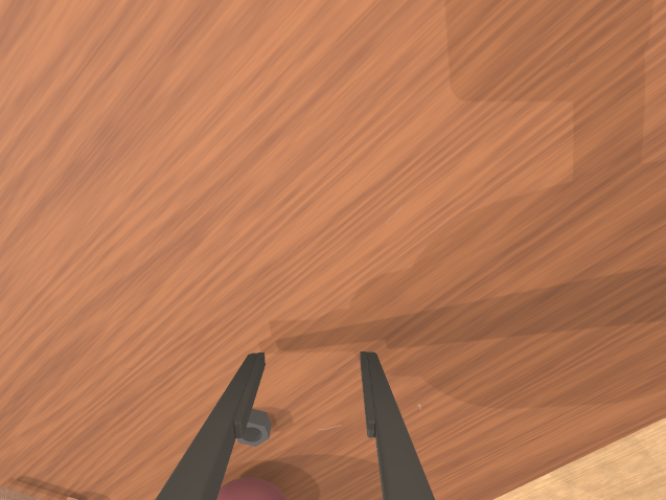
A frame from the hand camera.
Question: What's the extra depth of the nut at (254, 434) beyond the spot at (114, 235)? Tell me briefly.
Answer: Around 3.7 centimetres deeper.

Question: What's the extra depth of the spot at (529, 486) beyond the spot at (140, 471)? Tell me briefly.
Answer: Around 147.6 centimetres deeper.

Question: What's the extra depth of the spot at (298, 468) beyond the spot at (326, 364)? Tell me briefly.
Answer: Around 2.7 centimetres deeper.

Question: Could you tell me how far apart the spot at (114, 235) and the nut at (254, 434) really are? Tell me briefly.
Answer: Somewhere around 9.6 centimetres.

